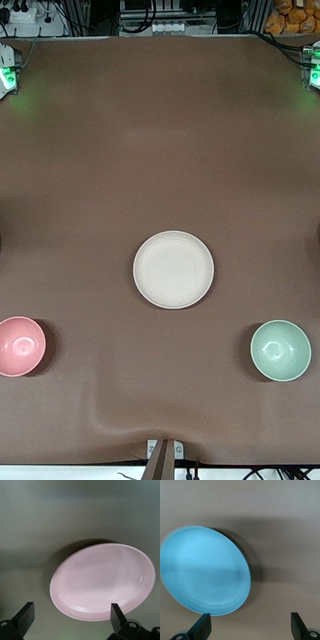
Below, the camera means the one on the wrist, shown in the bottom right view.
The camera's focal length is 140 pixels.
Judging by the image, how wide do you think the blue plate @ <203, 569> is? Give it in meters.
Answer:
I'd put it at 0.21 m.
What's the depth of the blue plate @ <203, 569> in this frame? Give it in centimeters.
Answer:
It's about 30 cm away.
